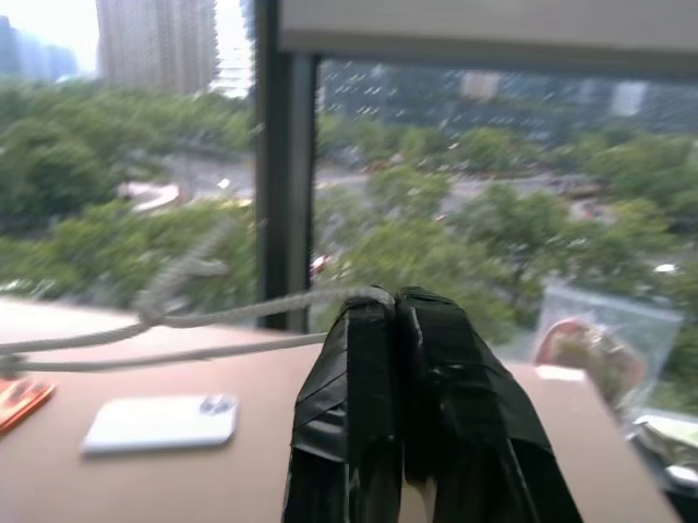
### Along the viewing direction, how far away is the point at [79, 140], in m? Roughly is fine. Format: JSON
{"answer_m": 0.87}

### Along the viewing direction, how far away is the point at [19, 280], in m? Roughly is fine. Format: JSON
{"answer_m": 0.93}

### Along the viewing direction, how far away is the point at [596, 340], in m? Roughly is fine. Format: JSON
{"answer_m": 0.89}

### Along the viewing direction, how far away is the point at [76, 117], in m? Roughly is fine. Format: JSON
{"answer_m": 0.86}

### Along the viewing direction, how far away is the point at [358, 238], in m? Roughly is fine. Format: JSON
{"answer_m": 0.87}

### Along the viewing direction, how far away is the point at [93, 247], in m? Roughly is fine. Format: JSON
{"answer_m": 0.92}

